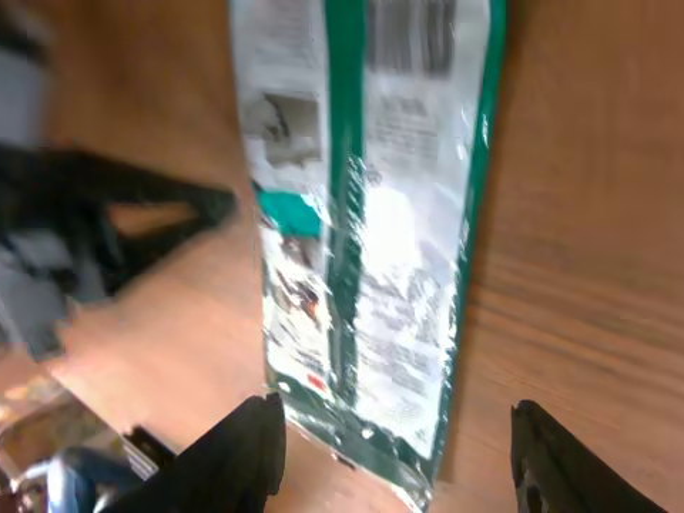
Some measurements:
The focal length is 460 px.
gripper line-up move for the package at pixel <368, 73>: left by 9 mm; up by 60 mm
forward reach from fingertips to the package at pixel <368, 73>: 133 mm
